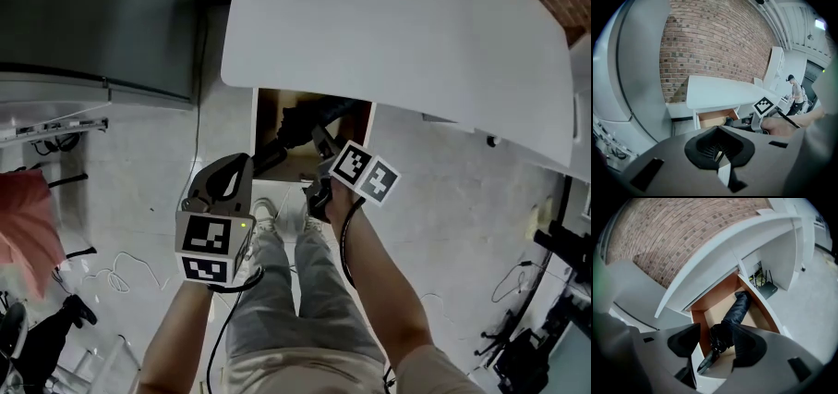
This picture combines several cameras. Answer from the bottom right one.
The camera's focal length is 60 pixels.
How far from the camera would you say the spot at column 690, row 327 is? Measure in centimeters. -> ~7 cm
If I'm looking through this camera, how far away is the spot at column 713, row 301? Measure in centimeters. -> ~30 cm
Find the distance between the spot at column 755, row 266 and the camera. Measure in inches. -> ~28 in
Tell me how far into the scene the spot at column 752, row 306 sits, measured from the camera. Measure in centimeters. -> ~24 cm
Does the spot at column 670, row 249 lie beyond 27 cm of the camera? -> yes
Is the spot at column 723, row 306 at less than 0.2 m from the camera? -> no
